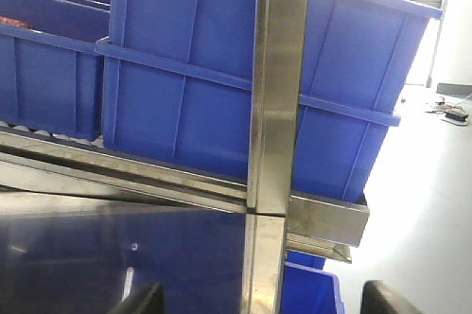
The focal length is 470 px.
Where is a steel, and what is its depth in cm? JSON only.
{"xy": [280, 6], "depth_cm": 59.0}
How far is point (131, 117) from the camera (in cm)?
77.1
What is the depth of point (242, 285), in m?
0.55
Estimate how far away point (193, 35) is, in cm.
70.2
